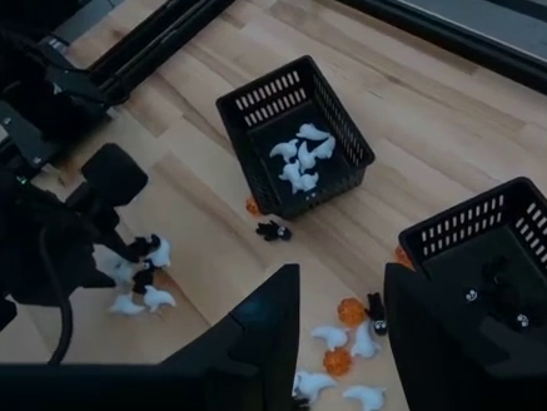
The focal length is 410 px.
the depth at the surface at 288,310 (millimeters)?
approximately 80 mm
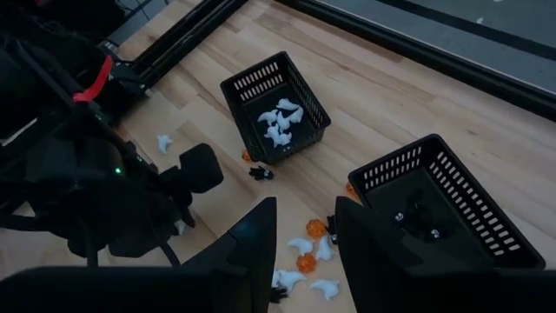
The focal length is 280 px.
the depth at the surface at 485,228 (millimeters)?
approximately 295 mm
